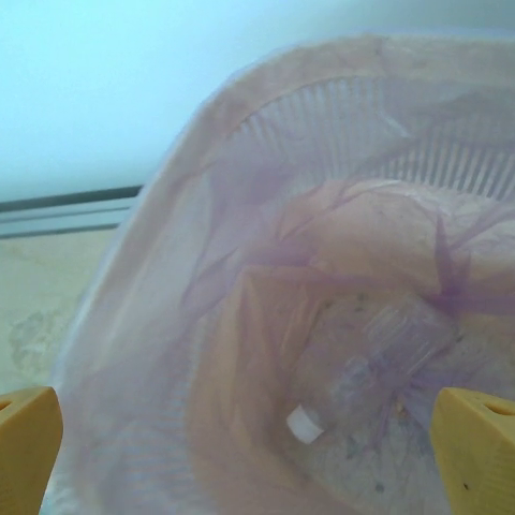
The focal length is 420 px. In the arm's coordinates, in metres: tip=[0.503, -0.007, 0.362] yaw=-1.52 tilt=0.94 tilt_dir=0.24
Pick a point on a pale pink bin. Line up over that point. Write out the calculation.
Pale pink bin: pixel (212, 118)
Where the gripper would land: (337, 446)
Offset right in the image: about -0.028 m
Offset up in the image: about 0.134 m
Image right, in the arm's axes = (cos(yaw), sin(yaw)) = (cos(-1.52), sin(-1.52)) = (0.051, -0.999)
Image up, in the arm's axes = (-sin(yaw), cos(yaw)) = (0.999, 0.051)
Move = offset right * image right + offset up * image up = -0.028 * (0.051, -0.999) + 0.134 * (0.999, 0.051) = (0.132, 0.035) m
Target = tip + move = (0.503, -0.007) + (0.132, 0.035) = (0.635, 0.028) m
Length of the move = sqrt(0.132^2 + 0.035^2) = 0.137 m
Lined up already (within 0.02 m)? 0.137 >= 0.02, so no
